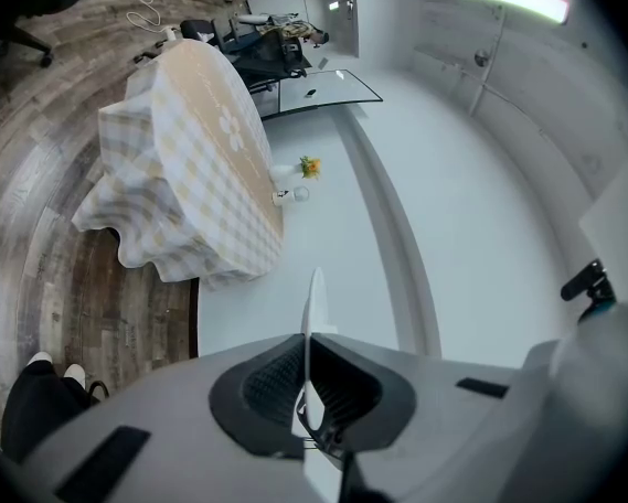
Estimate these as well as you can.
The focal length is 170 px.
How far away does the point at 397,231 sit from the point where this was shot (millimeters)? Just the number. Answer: 973
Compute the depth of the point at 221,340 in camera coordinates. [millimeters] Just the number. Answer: 870
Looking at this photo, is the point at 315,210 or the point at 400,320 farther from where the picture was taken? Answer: point at 315,210
